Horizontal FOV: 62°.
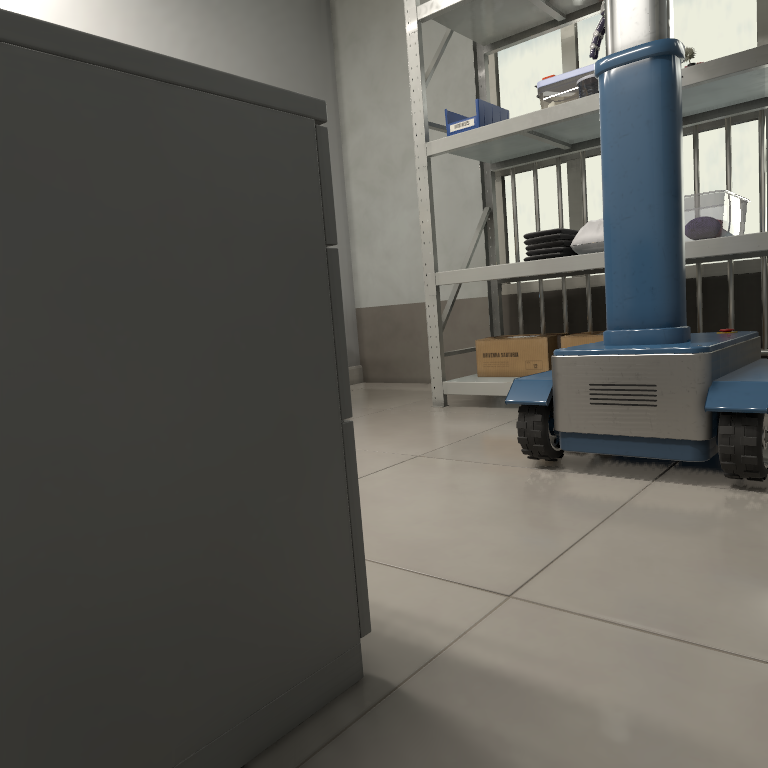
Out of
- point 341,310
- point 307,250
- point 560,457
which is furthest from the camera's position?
point 560,457

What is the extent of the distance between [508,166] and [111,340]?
2.48m

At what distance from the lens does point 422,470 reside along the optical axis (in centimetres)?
153.2

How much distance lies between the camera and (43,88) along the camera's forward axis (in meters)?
0.42

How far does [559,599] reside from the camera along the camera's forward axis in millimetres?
820

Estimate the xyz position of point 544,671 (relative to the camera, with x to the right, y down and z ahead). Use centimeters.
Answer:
(16.9, 30.3, 66.6)

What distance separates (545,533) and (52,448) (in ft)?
2.70

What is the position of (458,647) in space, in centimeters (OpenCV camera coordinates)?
(8.5, 30.2, 72.6)

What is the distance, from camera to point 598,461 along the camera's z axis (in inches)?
58.40

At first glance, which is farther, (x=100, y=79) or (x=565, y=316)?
(x=565, y=316)

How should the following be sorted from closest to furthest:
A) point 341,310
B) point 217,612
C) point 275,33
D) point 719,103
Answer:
1. point 217,612
2. point 341,310
3. point 719,103
4. point 275,33

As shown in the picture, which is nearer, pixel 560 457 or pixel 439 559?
pixel 439 559

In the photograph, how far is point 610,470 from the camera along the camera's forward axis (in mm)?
1400

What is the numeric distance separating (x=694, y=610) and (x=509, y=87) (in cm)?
260.2

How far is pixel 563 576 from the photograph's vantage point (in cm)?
88.6

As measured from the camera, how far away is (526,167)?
2779 mm

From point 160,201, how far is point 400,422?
1757mm

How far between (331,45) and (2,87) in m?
3.38

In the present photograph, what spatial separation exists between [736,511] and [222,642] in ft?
3.02

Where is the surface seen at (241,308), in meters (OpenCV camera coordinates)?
(-0.124, -0.066, 0.551)

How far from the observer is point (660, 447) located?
4.148 feet

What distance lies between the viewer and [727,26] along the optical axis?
7.407 ft

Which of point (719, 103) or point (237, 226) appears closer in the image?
point (237, 226)
